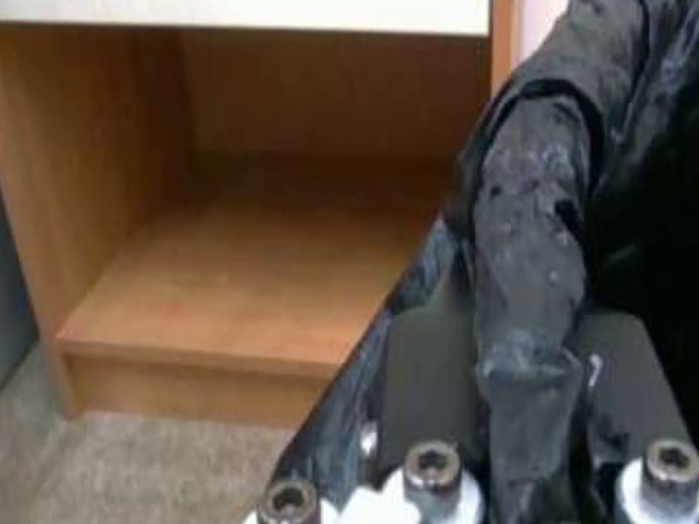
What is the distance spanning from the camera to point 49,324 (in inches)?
25.26

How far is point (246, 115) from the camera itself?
0.86m

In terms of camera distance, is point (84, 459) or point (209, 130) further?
point (209, 130)

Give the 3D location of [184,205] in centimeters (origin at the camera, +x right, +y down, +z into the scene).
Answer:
(-16.9, -4.3, 78.2)

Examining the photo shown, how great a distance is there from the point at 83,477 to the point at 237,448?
4.93 inches

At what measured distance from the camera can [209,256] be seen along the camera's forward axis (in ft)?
2.33

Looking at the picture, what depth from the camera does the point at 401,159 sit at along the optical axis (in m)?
0.82

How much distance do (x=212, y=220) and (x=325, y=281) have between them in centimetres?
15.5

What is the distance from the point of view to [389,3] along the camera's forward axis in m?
0.46

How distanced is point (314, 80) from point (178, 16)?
0.33 m

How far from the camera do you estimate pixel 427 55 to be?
773mm

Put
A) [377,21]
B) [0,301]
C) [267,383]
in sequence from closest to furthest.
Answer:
[377,21], [267,383], [0,301]

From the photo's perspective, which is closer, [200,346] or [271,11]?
[271,11]

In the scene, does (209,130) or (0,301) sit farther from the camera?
(209,130)

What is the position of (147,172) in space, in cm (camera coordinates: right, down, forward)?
(-20.1, -6.7, 76.4)

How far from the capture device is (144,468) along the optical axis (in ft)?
2.04

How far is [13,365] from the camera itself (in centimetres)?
71.0

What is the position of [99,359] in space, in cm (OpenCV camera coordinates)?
(-21.4, 6.5, 65.3)

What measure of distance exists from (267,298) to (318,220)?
0.11m

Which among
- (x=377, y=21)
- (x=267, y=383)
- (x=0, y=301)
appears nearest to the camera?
(x=377, y=21)

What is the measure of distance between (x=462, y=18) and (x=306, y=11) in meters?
0.10

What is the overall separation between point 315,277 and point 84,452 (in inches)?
8.91

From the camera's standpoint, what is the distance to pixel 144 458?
0.63 meters
